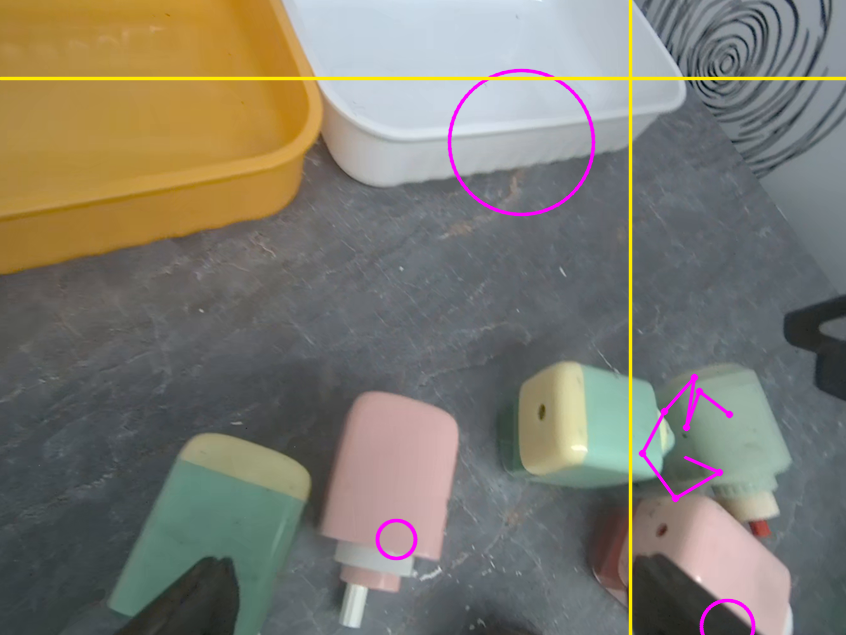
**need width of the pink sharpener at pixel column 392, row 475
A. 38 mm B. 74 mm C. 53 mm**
C

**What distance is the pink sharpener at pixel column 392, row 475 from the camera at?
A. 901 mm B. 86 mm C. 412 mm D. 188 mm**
D

